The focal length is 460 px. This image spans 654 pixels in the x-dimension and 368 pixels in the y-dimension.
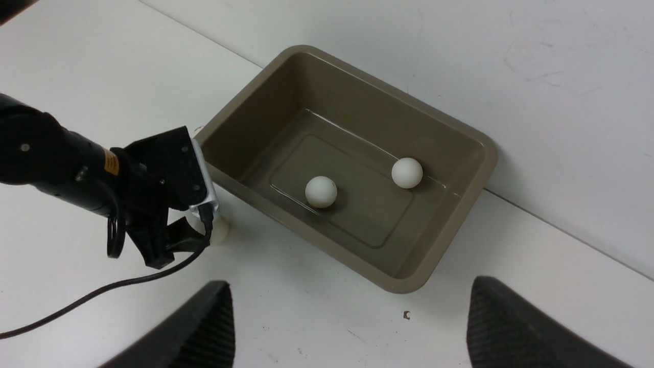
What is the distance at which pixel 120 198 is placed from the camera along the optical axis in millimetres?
396

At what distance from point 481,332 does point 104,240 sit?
557mm

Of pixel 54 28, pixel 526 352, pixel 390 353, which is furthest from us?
pixel 54 28

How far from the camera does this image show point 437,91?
1.787 feet

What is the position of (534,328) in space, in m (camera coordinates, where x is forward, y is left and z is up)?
(0.088, -0.037, -0.026)

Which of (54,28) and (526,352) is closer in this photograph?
(526,352)

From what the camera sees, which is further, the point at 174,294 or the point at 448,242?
the point at 174,294

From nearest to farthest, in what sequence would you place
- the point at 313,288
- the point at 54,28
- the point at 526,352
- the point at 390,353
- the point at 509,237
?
the point at 526,352, the point at 390,353, the point at 313,288, the point at 509,237, the point at 54,28

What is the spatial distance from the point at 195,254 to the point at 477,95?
0.343 metres

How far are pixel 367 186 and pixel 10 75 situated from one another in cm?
55.3

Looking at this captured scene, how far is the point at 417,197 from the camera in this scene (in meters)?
0.618

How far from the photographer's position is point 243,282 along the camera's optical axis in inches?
21.59

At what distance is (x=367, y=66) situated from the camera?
58.1 centimetres

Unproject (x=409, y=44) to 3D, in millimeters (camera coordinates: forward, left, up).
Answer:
(515, -80, 164)

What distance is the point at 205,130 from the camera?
542mm

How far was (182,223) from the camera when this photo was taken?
0.474 m

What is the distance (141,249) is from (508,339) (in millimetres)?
405

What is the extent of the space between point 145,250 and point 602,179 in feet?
1.561

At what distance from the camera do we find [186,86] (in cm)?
69.1

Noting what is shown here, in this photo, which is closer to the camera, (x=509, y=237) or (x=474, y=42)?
(x=474, y=42)

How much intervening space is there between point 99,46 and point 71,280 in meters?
0.381

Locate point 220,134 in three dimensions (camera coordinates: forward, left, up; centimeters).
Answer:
(55.3, 13.8, 6.9)

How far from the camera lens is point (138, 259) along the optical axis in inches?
21.92
